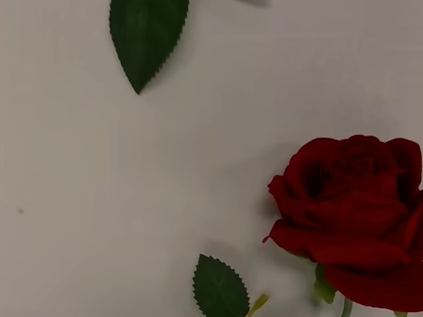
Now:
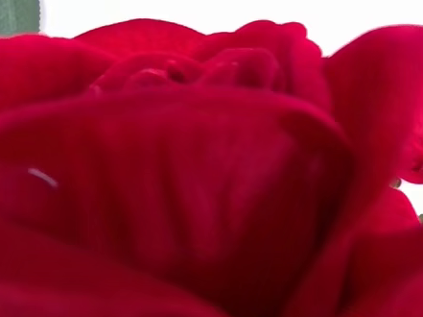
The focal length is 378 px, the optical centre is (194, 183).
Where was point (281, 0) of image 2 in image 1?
out of view
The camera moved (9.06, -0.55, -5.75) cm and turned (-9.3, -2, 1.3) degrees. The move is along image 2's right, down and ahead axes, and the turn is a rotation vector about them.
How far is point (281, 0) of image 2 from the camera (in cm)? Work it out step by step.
Same point in image 1: out of view, so can't triangulate
Depth by eye ≈ 25.7 cm
